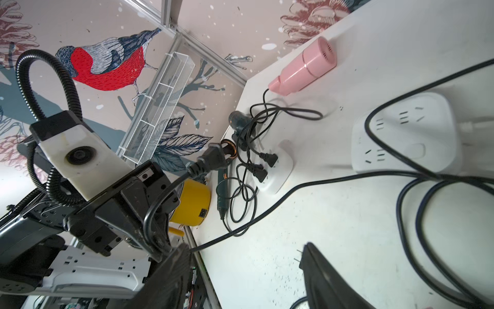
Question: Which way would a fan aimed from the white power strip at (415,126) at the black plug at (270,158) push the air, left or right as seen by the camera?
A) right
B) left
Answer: B

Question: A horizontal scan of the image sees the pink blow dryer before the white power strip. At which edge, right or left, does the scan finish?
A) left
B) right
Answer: B

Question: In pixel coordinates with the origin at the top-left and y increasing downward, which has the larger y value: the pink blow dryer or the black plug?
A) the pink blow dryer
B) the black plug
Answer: B

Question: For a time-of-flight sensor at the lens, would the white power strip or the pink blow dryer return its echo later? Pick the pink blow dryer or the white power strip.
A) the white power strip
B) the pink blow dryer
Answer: B

